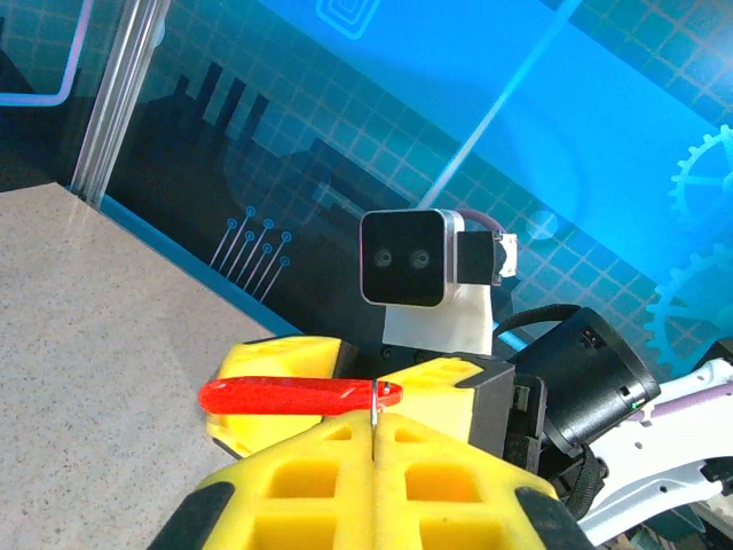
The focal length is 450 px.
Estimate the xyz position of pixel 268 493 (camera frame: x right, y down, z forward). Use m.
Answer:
(-0.014, 0.032, 0.065)

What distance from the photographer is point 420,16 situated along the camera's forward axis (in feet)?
1.895

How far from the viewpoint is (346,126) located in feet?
2.138

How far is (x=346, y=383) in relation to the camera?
10.8cm

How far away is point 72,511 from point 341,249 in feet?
1.540

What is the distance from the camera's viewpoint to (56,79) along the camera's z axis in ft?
2.005

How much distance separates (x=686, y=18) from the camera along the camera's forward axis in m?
0.514

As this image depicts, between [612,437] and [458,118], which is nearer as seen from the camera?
[612,437]

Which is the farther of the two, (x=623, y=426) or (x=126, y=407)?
(x=126, y=407)

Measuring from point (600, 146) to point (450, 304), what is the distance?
0.509 metres

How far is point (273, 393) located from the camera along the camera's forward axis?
0.360ft

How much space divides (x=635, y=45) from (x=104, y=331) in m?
0.742

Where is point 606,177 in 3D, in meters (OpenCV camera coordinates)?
(0.321, -0.130, 0.592)

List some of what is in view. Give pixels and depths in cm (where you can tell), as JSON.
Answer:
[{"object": "thin wire keyring", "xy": [373, 403]}, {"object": "flat red tag", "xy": [292, 397], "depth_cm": 10.8}]

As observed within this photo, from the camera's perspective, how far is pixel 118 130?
725 millimetres

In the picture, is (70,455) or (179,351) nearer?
(70,455)

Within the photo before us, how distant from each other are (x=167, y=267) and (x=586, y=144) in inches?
25.40

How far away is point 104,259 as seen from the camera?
0.653m
